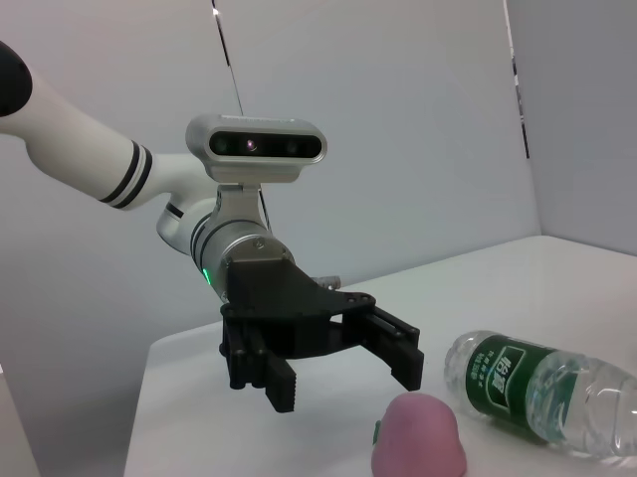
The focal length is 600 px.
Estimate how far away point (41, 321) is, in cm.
81.3
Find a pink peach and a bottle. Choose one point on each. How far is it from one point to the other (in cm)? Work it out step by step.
Pink peach: at (417, 437), depth ≈ 37.4 cm
Bottle: at (543, 394), depth ≈ 38.2 cm
Difference in the image plane ≈ 8.4 cm
Depth difference = 38.2 - 37.4 = 0.8 cm
Total distance = √(difference in the image plane² + depth difference²) = √(8.4² + 0.8²) = 8.4 cm
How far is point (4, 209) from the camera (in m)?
0.778
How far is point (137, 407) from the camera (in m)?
0.614
